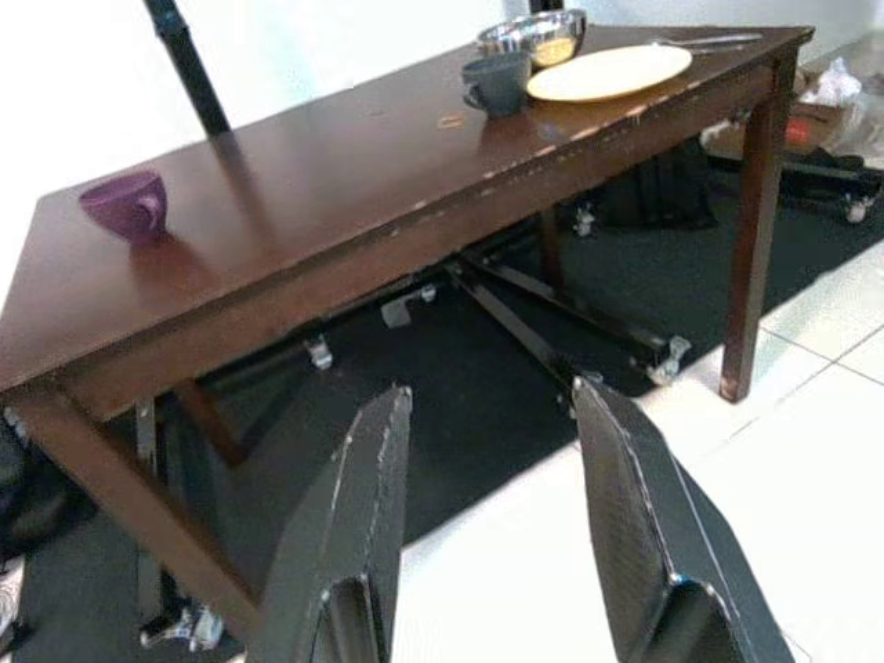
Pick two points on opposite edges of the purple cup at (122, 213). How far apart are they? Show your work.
True size ≈ 7.5 cm
Opposite edges: (95, 223), (166, 199)
Apparent size = √((166 − 95)² + (223 − 199)²) = 75 px
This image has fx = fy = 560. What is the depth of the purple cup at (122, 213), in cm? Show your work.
Depth = focal length × true size / apparent size = 560 × 7.5 / 75 = 56.0 cm
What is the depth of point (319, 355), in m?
1.355
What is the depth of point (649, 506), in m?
0.075
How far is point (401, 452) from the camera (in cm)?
9.9
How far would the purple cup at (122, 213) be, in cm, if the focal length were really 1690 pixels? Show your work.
Depth = focal length × true size / apparent size = 1690 × 7.5 / 75 = 169.0 cm
